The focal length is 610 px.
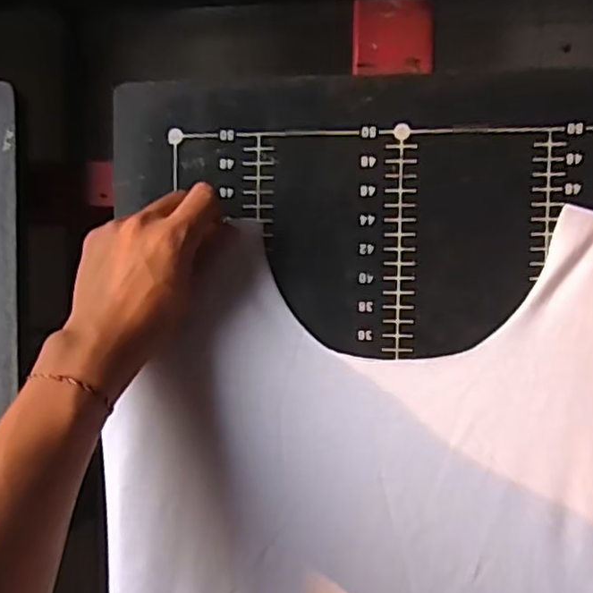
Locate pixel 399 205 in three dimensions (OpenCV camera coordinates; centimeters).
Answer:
(7.2, -6.0, 44.5)

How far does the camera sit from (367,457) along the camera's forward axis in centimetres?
41.5

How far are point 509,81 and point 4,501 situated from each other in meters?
0.421

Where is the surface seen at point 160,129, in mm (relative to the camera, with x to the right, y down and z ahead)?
(-98, -115, 465)

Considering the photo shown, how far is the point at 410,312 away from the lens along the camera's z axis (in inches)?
17.01

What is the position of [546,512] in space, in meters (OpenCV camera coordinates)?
(0.173, 0.150, 0.401)

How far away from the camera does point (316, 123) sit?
1.514 feet

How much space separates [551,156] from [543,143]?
0.035ft

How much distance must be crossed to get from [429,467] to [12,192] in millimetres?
362

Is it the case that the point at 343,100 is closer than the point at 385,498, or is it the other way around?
the point at 385,498

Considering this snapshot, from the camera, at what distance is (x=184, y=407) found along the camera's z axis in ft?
1.370

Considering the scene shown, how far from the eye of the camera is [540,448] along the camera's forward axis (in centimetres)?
40.9

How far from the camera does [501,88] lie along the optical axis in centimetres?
45.8

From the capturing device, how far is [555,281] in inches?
16.61

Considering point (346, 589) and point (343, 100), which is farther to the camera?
point (343, 100)

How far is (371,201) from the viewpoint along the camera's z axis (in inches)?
17.59

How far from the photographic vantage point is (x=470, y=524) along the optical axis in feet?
1.328

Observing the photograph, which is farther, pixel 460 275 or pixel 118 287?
pixel 460 275

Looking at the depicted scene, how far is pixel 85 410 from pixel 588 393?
0.331m

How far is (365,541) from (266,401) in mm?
123

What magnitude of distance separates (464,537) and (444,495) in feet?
0.110

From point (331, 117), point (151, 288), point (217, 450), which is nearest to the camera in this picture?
point (151, 288)

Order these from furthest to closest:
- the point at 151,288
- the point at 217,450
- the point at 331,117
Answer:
the point at 331,117 → the point at 217,450 → the point at 151,288
